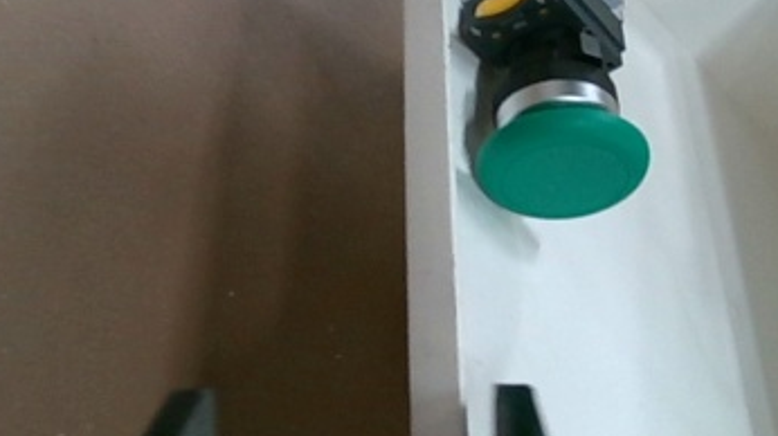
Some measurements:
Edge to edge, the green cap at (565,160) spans 1.5 in.
